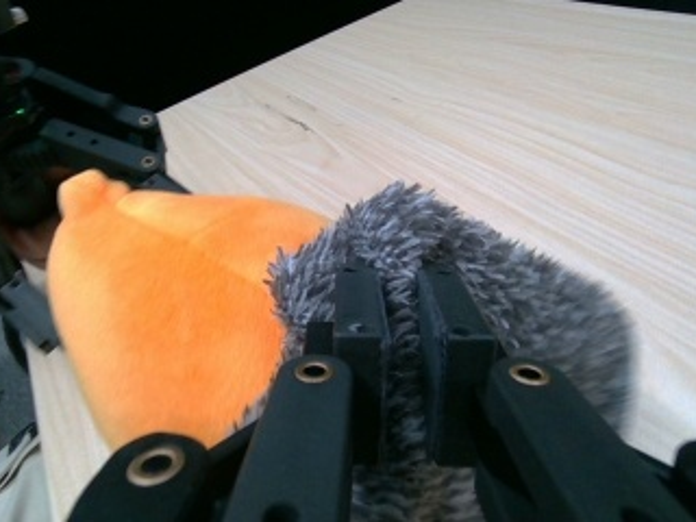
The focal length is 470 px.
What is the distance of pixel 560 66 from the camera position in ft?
1.358

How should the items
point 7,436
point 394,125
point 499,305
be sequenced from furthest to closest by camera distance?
1. point 7,436
2. point 394,125
3. point 499,305

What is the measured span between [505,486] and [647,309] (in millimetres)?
197

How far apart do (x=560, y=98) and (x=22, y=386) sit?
140.6 centimetres

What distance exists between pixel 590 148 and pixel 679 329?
152mm

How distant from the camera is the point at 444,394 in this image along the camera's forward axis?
7.6cm

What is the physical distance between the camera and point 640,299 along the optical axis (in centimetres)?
22.6

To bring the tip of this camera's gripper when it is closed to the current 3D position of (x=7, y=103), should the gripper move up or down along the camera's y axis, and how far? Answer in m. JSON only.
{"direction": "up", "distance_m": 0.070}

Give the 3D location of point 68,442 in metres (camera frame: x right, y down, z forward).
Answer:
(-0.142, 0.092, 0.237)

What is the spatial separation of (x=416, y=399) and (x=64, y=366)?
0.261 meters

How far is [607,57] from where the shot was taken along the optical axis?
406 millimetres

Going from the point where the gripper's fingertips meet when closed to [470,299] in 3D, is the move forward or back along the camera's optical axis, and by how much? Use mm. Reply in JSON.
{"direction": "back", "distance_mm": 26}

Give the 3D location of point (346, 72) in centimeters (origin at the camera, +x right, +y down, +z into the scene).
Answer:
(-0.1, -20.0, 50.2)

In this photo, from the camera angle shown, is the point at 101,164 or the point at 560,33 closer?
the point at 101,164

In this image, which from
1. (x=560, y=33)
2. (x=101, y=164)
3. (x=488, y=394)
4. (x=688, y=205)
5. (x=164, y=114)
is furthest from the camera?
(x=164, y=114)

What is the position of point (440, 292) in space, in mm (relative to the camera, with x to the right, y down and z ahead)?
(17, 6, 89)

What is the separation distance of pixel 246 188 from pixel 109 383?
0.265 m

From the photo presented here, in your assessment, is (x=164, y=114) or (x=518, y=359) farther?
(x=164, y=114)

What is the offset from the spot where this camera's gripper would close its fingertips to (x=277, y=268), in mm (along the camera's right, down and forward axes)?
(-27, -4, 11)

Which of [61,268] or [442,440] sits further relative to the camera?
[61,268]

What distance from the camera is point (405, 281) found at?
0.359ft

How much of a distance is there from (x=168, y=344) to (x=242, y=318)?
0.071 feet

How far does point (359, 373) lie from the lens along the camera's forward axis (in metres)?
0.075

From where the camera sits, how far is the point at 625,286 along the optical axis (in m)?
0.234

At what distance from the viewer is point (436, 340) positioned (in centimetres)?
7.9

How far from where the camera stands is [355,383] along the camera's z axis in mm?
75

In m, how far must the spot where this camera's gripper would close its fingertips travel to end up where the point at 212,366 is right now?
0.055
